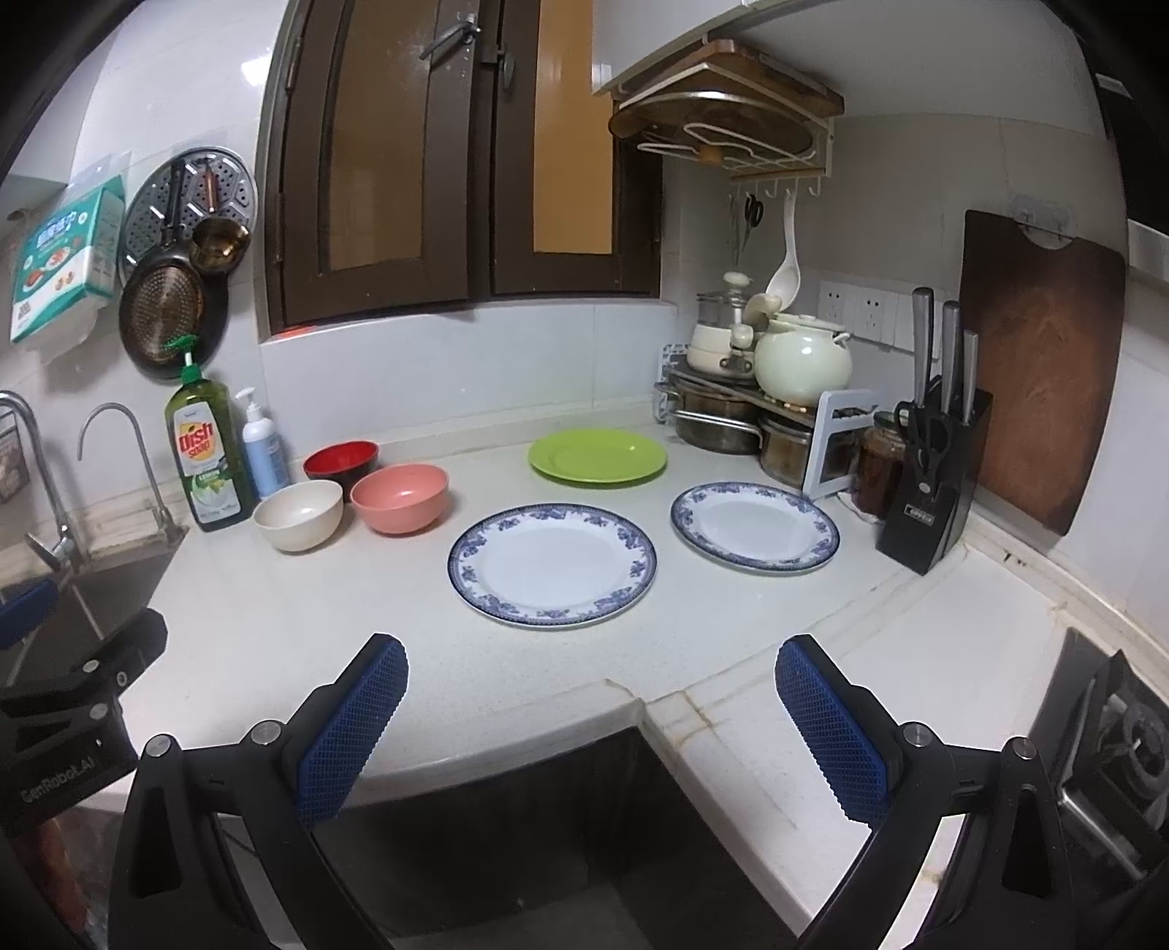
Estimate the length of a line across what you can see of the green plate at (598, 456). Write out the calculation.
Real size ≈ 19.5 cm
Opposite edges: (527, 458), (667, 458)
Apparent size = 667 - 527 = 140 px
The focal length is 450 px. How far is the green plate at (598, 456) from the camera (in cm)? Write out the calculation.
Distance from the camera = focal length * real size / apparent size = 450 * 19.5 / 140 = 62.7 cm
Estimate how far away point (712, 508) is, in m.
0.528
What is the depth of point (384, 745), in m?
0.240
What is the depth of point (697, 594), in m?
0.389
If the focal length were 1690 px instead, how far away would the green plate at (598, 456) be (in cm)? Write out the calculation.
Distance from the camera = focal length * real size / apparent size = 1690 * 19.5 / 140 = 235.4 cm
